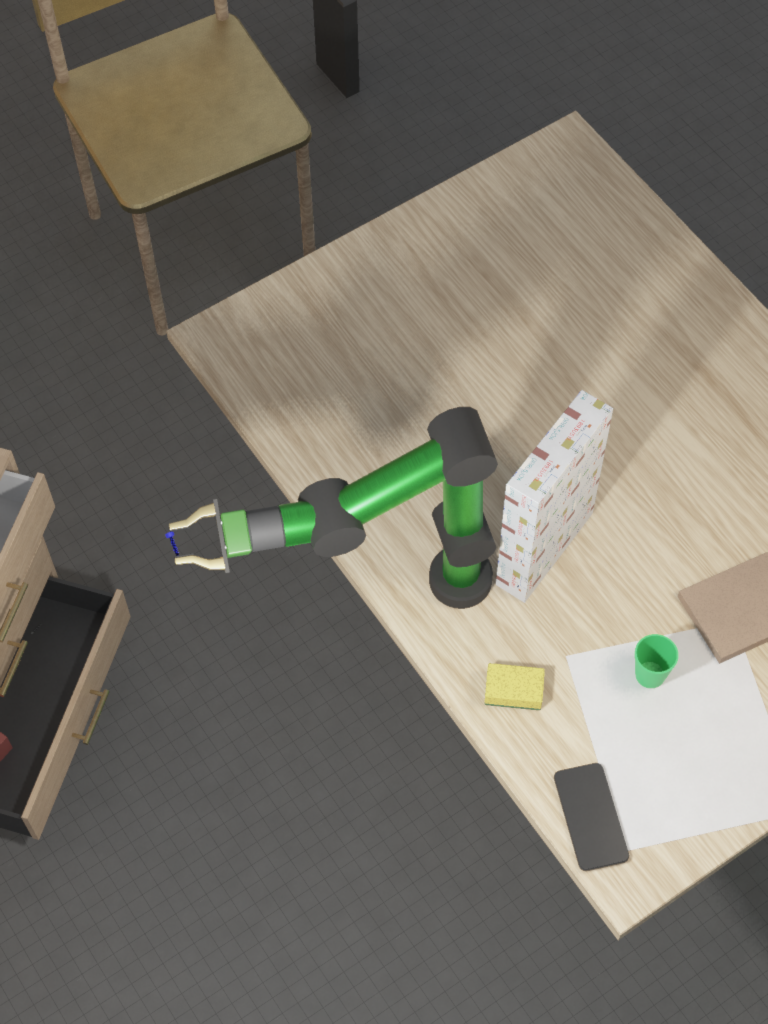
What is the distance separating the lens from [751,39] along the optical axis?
174.51 inches

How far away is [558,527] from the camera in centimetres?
267.4

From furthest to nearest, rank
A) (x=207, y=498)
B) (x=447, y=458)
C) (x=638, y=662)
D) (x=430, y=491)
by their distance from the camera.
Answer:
1. (x=207, y=498)
2. (x=430, y=491)
3. (x=638, y=662)
4. (x=447, y=458)

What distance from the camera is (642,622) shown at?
107.85 inches

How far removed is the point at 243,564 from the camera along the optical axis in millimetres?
3711

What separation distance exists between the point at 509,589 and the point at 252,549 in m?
0.514

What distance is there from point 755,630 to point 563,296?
2.307ft

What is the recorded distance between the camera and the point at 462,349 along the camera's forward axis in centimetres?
299.5

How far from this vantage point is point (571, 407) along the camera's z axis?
2560mm

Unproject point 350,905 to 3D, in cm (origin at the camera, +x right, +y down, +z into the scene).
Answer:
(-6.4, 75.0, 334.9)

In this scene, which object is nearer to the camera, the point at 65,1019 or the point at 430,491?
the point at 430,491

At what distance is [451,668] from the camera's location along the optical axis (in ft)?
8.870

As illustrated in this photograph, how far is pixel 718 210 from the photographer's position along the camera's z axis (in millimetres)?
4165

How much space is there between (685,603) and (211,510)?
792mm

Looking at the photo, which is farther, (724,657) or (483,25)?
(483,25)

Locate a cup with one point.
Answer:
(654, 660)

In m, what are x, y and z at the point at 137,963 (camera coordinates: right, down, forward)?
(-0.463, 0.848, 3.298)

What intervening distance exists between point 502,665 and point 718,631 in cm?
34.1

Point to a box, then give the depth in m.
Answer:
(552, 495), 2.528 m
